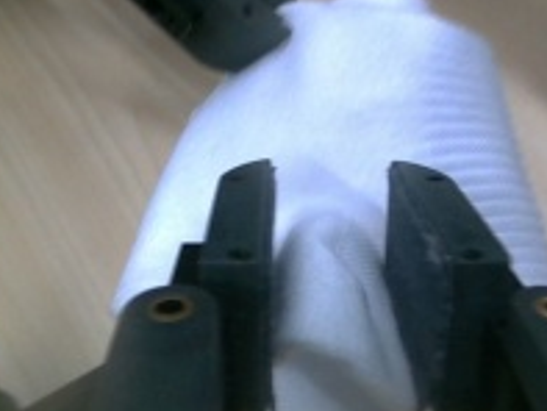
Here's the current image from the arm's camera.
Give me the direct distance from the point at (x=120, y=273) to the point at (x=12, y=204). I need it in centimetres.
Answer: 4.4 centimetres
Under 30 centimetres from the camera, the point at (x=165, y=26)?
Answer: yes
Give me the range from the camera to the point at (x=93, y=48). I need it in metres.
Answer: 0.196 metres
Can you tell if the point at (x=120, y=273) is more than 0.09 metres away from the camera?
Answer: yes
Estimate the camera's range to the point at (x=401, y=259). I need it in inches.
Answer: 3.4 inches
